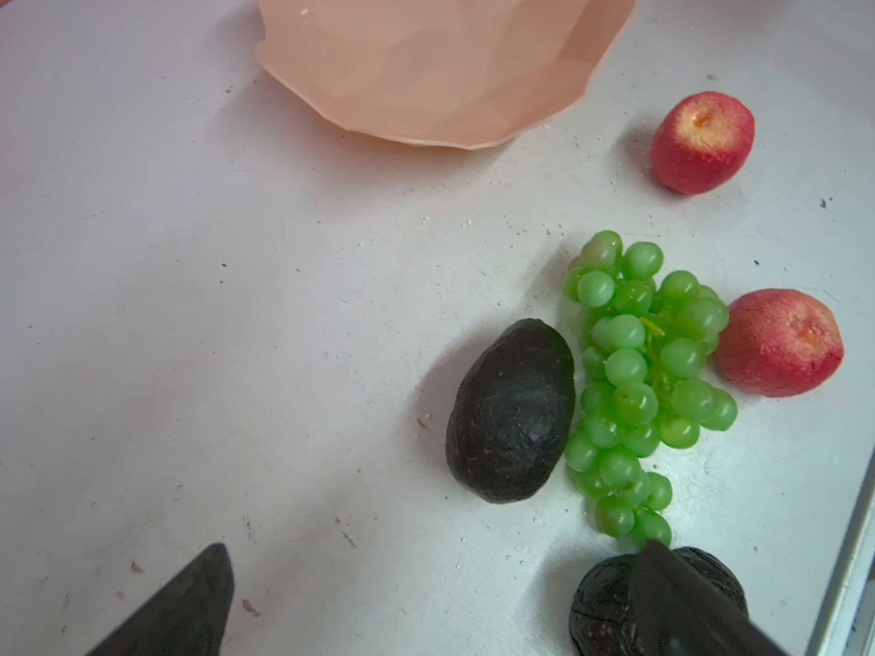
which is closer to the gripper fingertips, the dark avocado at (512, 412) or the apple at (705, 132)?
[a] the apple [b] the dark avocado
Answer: b
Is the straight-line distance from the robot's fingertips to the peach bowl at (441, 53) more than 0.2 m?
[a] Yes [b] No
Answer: a
